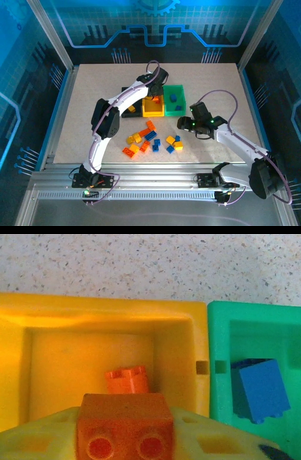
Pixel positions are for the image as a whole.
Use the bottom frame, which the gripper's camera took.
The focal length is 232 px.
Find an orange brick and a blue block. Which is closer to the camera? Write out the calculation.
Orange brick: pixel (124, 421), depth: about 7.4 cm
Blue block: pixel (260, 388), depth: about 16.6 cm
Compare the depths: 7.4 < 16.6
Closer to the camera: orange brick
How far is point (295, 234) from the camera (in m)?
0.222
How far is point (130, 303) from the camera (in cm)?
11.8
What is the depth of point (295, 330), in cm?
14.5
